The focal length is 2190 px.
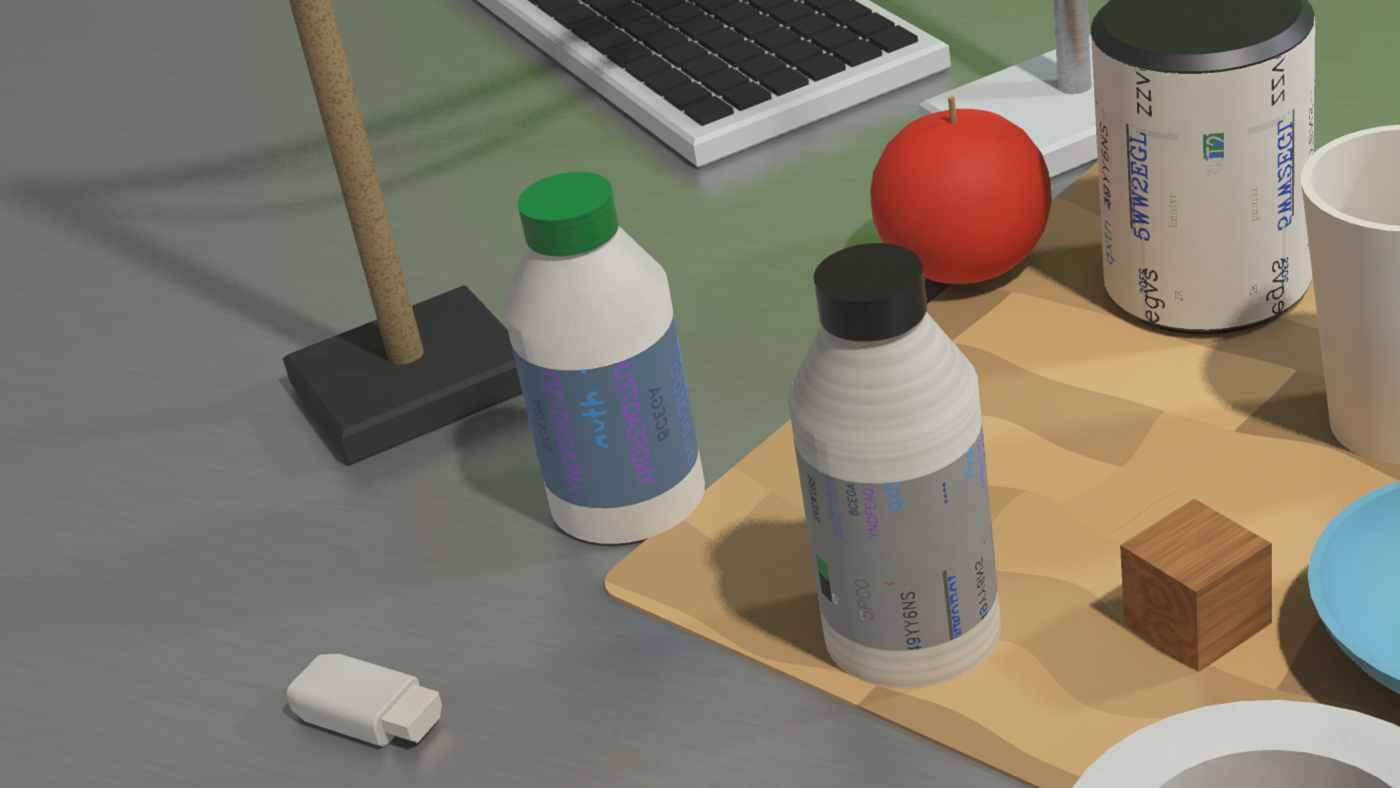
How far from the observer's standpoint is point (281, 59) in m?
1.09

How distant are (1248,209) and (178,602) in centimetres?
38.6

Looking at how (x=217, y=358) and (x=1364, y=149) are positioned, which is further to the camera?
(x=217, y=358)

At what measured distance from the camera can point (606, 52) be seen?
100.5cm

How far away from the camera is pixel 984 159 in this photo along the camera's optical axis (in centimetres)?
78.8

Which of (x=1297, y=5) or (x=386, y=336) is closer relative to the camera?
(x=1297, y=5)

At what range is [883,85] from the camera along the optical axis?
0.96 metres

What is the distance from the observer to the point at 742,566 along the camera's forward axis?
70.7cm

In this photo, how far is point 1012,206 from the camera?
0.79 metres

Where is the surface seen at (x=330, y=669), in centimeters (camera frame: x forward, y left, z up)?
(67.8, 11.4, -8.5)

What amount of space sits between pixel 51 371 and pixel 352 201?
18.1 centimetres

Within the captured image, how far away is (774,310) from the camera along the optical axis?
0.83m

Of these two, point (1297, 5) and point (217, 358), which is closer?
point (1297, 5)

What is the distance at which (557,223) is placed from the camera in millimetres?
671

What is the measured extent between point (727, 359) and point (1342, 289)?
235 mm

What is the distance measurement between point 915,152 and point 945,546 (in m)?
0.22

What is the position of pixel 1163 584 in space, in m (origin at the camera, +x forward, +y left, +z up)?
(0.631, -0.134, -0.055)
